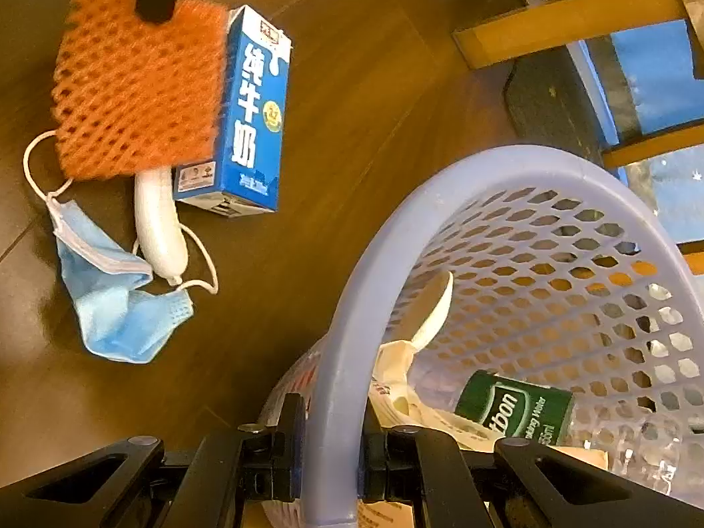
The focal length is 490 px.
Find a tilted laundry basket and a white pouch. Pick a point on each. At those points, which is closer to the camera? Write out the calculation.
Tilted laundry basket: at (653, 254), depth ~ 17.4 cm
White pouch: at (159, 226), depth ~ 24.1 cm
Comparison: 17.4 < 24.1
Answer: tilted laundry basket
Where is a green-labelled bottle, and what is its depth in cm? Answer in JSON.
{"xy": [516, 407], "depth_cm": 21.1}
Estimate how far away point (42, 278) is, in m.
0.21
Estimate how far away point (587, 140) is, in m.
0.77
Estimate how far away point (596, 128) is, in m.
0.81
